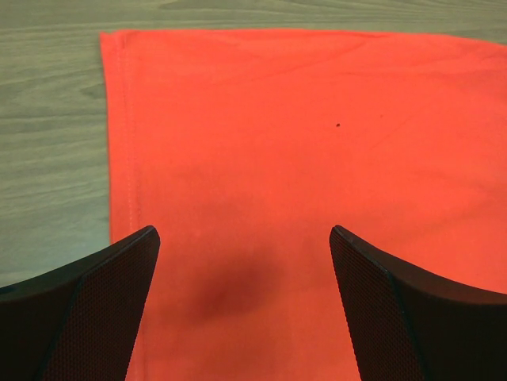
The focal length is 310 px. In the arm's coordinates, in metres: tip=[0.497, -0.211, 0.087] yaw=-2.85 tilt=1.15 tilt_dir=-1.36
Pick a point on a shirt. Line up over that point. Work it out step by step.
Shirt: pixel (301, 151)
Going straight down, the gripper lands at: (231, 247)
Offset right in the image ~ 0.052 m
Offset up in the image ~ 0.071 m
Image right, in the arm's axes = (cos(yaw), sin(yaw)) = (cos(-2.85), sin(-2.85)) = (-0.958, -0.287)
Image up, in the arm's axes = (-sin(yaw), cos(yaw)) = (0.287, -0.958)
Move = offset right * image right + offset up * image up = 0.052 * (-0.958, -0.287) + 0.071 * (0.287, -0.958) = (-0.029, -0.083) m
New position = tip + move = (0.497, -0.211) + (-0.029, -0.083) = (0.468, -0.294) m
Distance to move = sqrt((-0.029)**2 + (-0.083)**2) = 0.088 m
Lined up before the move (within 0.02 m)? 0.088 >= 0.02, so no
